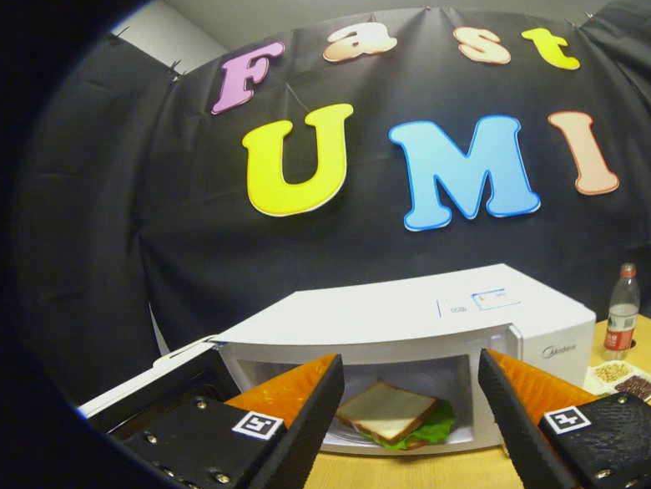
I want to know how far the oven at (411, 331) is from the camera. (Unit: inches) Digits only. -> 8.9
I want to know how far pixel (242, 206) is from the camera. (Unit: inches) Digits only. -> 27.4
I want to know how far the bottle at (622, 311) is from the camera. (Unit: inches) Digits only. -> 8.8
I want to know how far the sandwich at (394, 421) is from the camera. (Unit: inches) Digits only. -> 10.1
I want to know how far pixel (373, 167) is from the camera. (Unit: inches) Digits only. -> 23.3
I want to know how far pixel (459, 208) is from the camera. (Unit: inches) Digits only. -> 20.8
